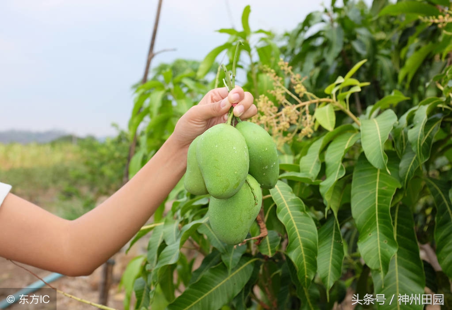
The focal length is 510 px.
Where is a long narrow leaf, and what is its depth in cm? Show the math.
Location: (374, 213)
Endpoints: (362, 155), (381, 276)
Apparent span = √((381 - 362)² + (276 - 155)²) = 122 px
Actual span ≈ 23.1 cm
Depth = focal length × actual span / apparent span = 510 × 23.1 / 122 = 96.6 cm
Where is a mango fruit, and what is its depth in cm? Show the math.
Location: (222, 160)
Endpoints: (219, 123), (226, 198)
Apparent span = √((226 - 219)² + (198 - 123)²) = 75 px
Actual span ≈ 9.9 cm
Depth = focal length × actual span / apparent span = 510 × 9.9 / 75 = 67.3 cm
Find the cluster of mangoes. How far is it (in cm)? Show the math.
Location: (232, 175)
Endpoints: (228, 243), (237, 123)
Apparent span = √((237 - 228)² + (243 - 123)²) = 120 px
Actual span ≈ 16.8 cm
Depth = focal length × actual span / apparent span = 510 × 16.8 / 120 = 71.4 cm
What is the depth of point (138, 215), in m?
0.994
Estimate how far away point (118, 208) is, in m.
0.991
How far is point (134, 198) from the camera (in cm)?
99.1
